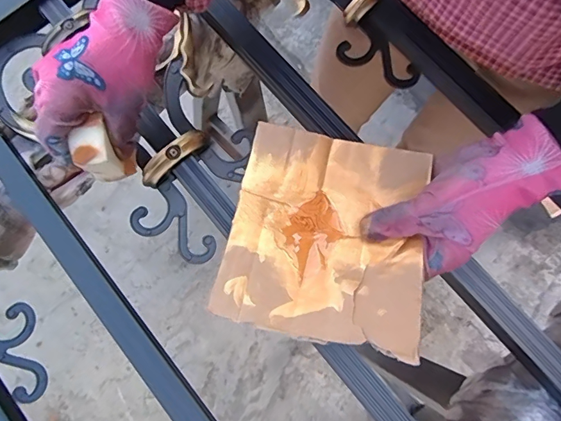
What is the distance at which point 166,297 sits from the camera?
1.100 meters

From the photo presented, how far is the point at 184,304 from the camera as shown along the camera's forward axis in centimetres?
109.6

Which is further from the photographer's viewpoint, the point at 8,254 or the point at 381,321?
the point at 8,254

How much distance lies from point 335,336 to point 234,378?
0.863 m

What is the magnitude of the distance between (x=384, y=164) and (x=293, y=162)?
0.069m

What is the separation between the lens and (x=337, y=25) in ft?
2.001

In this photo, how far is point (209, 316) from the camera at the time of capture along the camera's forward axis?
3.554ft

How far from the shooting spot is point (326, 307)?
0.306m

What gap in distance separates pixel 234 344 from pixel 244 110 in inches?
25.59

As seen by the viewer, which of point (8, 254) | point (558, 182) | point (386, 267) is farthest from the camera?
point (8, 254)

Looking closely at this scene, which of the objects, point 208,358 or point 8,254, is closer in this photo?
point 8,254

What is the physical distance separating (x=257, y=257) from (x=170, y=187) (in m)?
0.143

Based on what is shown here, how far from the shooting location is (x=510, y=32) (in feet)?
1.266

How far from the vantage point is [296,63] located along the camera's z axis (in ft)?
4.077

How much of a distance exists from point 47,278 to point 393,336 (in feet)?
3.451

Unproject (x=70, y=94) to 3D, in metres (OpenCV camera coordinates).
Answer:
(-0.152, -0.083, 0.301)

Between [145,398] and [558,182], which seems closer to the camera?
[558,182]

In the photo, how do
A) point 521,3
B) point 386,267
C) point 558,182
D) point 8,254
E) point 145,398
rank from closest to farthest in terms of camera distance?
point 558,182 < point 386,267 < point 521,3 < point 8,254 < point 145,398

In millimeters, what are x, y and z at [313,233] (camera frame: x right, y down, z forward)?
(24, 18, 327)

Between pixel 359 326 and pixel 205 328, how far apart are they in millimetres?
858

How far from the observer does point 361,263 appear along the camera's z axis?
317mm

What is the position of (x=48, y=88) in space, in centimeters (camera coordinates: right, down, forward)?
(-16.7, -8.8, 29.9)

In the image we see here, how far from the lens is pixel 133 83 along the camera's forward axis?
319mm
